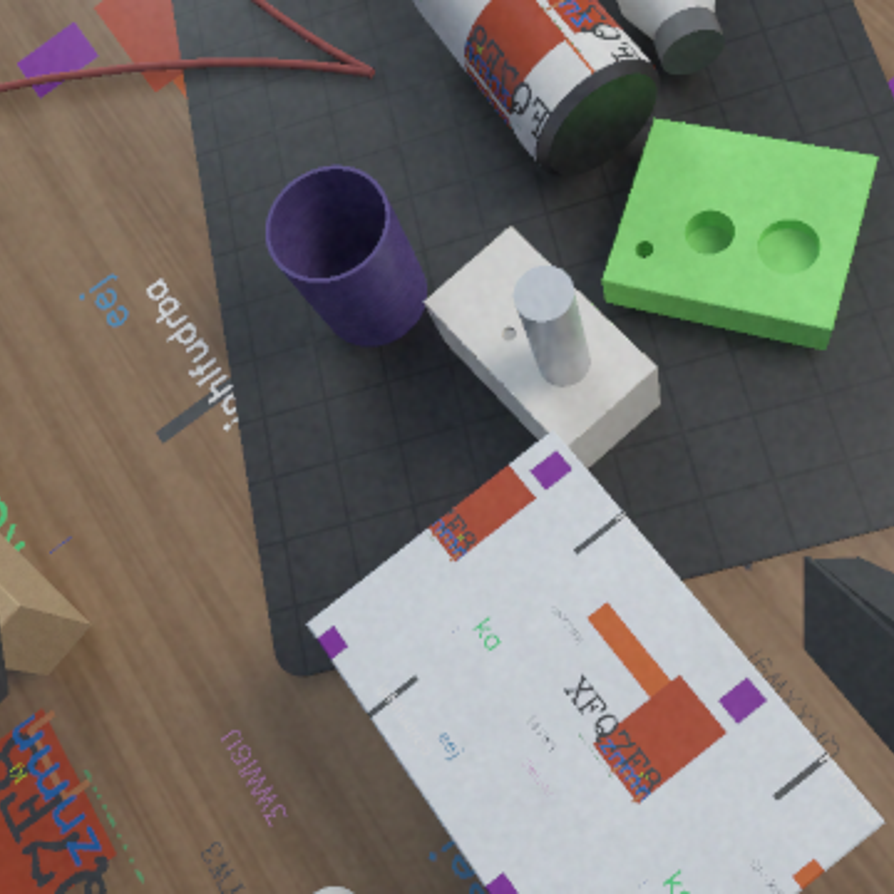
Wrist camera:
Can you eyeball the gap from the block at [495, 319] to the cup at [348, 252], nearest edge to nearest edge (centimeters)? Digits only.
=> 1.7
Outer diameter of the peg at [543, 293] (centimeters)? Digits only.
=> 2.2
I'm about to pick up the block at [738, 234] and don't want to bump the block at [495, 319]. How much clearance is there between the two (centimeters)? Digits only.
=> 1.6
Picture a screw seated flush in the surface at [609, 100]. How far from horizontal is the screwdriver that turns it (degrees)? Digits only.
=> 0
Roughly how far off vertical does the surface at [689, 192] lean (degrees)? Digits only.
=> 90
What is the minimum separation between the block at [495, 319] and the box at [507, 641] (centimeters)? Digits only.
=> 0.6
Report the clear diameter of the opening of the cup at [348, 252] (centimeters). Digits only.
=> 5.1
